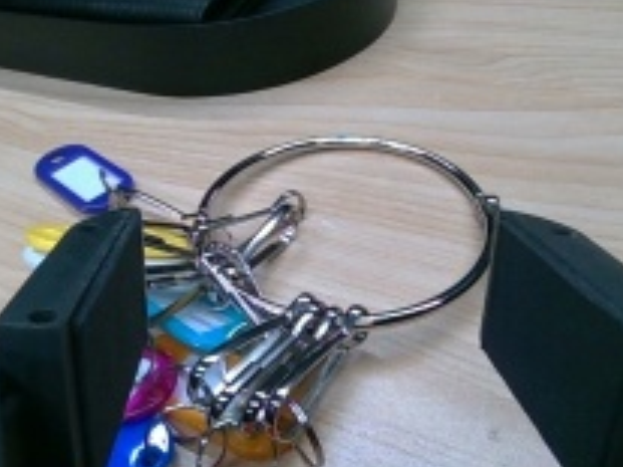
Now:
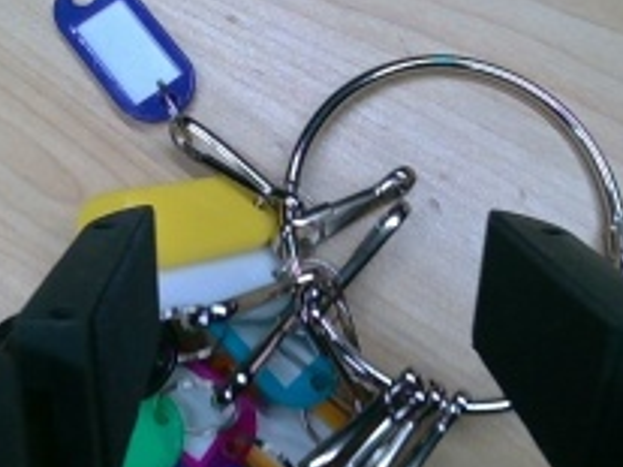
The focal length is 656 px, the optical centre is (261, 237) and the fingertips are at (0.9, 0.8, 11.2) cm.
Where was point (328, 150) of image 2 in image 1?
[235, 202]
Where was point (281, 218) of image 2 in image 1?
[193, 231]
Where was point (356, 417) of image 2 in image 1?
[254, 329]
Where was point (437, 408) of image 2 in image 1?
[332, 317]
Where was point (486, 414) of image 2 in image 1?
[387, 326]
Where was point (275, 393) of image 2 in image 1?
[187, 338]
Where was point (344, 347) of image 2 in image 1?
[246, 295]
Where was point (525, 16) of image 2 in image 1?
[379, 115]
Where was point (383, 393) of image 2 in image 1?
[279, 311]
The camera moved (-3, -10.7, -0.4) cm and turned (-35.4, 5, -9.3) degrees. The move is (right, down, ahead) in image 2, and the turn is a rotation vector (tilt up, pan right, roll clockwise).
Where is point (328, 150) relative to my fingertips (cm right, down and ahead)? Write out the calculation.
Match in image 1: (235, 202)
Lens distortion: small
Without the rotation = (235, 202) rotated by (35.4, -5, 9.3) degrees = (208, -296)
Disparity in y = -296 - 150 = -446 px
Pixels from centre = -296 - 237 = -533 px
Depth = (focal length · move down - pixels from centre · move ahead) / disparity = (656 · (-10.7) - (-533) · (-0.4)) / (-446) = (-7019.2 - 213.2) / (-446) = -7232.4 / (-446) = 16.2 cm
Right of the camera = (x - centre x) · depth / focal length = (328 - 261) · 16.2 / 656 = 1.7 cm
Down from the camera = (y - centre y) · depth / focal length = (150 - 237) · 16.2 / 656 = -2.1 cm
From the fingertips = (right, down, depth) - fingertips = (1.7, -2.1, 16.2) - (0.9, 0.8, 11.2) = (0.8, -2.9, 5.0) cm
Would the fingertips close on that exact spot? no
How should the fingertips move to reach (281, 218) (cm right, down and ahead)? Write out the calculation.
Match in image 1: (193, 231)
Lens distortion: small
Without the rotation = (193, 231) rotated by (35.4, -5, 9.3) degrees = (151, -262)
Disparity in y = -262 - 218 = -480 px
Pixels from centre = -262 - 237 = -499 px
Depth = (focal length · move down - pixels from centre · move ahead) / disparity = (656 · (-10.7) - (-499) · (-0.4)) / (-480) = (-7019.2 - 199.6) / (-480) = -7218.8 / (-480) = 15.0 cm
Right of the camera = (x - centre x) · depth / focal length = (281 - 261) · 15.0 / 656 = 0.5 cm
Down from the camera = (y - centre y) · depth / focal length = (218 - 237) · 15.0 / 656 = -0.4 cm
From the fingertips = (right, down, depth) - fingertips = (0.5, -0.4, 15.0) - (0.9, 0.8, 11.2) = (-0.4, -1.2, 3.8) cm
Would the fingertips close on that exact spot? no
